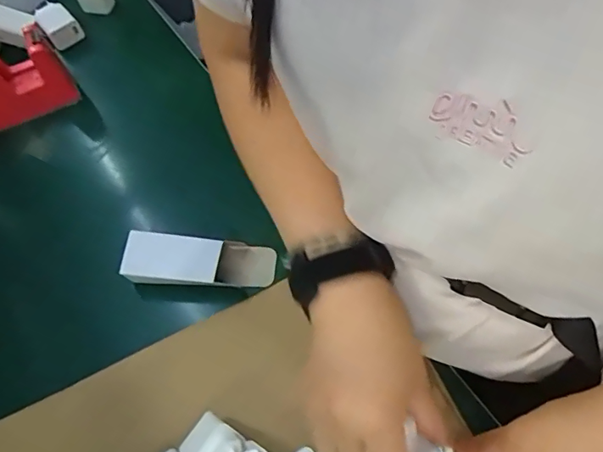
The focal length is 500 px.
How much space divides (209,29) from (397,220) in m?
0.191

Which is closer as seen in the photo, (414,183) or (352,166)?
(414,183)

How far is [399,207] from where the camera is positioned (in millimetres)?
224

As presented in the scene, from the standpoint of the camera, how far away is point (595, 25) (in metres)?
0.133

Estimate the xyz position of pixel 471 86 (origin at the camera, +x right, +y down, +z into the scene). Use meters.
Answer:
(0.058, -0.046, 0.166)

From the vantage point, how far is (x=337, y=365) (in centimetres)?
26.3

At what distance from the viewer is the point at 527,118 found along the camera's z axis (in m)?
0.159

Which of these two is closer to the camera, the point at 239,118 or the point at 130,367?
the point at 239,118

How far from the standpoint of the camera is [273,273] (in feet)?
1.547

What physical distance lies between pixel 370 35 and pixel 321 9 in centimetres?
2.0

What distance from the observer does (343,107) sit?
0.202 m

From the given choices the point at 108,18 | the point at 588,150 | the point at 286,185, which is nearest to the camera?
the point at 588,150

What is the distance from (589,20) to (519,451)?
0.267m

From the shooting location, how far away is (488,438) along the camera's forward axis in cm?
31.9

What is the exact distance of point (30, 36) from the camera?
1.806 ft

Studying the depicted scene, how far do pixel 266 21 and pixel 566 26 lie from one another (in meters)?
0.107

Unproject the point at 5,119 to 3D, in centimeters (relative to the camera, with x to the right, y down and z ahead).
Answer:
(-34.2, -12.3, 59.9)

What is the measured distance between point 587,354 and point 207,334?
304 mm

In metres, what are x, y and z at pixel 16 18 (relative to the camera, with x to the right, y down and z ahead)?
(-0.361, -0.263, 0.662)

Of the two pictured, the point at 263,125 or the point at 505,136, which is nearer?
the point at 505,136

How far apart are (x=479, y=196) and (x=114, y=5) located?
25.28 inches

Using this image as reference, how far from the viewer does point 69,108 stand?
0.597m

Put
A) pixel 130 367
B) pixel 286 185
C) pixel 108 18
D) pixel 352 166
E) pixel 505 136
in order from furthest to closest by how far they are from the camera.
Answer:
pixel 108 18
pixel 130 367
pixel 286 185
pixel 352 166
pixel 505 136
